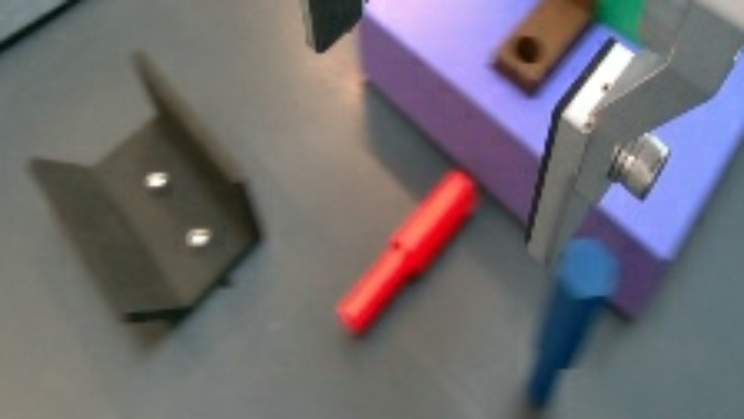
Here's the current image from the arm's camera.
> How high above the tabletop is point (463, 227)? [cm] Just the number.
0.0
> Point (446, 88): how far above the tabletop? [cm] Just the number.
4.7
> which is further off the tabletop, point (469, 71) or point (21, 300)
point (469, 71)
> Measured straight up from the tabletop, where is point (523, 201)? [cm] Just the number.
1.8
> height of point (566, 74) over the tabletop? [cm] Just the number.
5.4
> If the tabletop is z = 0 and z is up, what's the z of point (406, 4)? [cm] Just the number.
5.4
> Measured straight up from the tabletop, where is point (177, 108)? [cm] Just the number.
4.8
